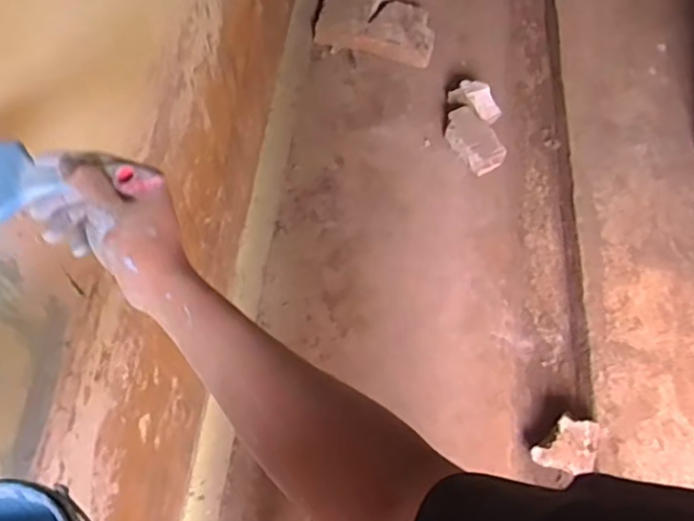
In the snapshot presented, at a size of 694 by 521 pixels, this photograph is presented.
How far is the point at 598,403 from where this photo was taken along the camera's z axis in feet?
5.013

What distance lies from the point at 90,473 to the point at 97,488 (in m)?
0.038

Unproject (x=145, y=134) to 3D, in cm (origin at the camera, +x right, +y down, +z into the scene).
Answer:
(-29.7, -18.6, 95.2)

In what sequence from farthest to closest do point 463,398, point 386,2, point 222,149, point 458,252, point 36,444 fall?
point 386,2
point 458,252
point 463,398
point 222,149
point 36,444

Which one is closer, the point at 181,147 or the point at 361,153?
the point at 181,147

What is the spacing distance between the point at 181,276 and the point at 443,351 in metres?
1.194

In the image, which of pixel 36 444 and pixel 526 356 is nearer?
pixel 36 444

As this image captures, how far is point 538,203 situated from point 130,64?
1.299 metres

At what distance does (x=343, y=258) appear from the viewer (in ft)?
5.475

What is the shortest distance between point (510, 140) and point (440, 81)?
11.36 inches

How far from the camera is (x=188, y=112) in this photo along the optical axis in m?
1.137

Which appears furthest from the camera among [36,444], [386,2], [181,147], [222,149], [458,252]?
[386,2]

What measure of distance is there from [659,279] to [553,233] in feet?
0.987

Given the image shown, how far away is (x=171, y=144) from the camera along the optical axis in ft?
3.532

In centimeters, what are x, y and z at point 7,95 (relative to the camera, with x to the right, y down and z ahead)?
(-31.8, -15.5, 60.6)

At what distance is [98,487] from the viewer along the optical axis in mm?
897

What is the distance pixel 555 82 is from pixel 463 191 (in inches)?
23.44

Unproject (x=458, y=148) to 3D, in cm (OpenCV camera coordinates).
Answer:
(32.8, -32.9, 187.4)

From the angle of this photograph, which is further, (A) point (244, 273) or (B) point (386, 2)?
(B) point (386, 2)

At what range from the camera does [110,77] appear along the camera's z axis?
82.5 centimetres

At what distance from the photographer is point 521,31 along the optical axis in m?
2.199

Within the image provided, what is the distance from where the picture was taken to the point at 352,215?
178.3cm

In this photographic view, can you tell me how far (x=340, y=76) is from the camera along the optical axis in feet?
6.715
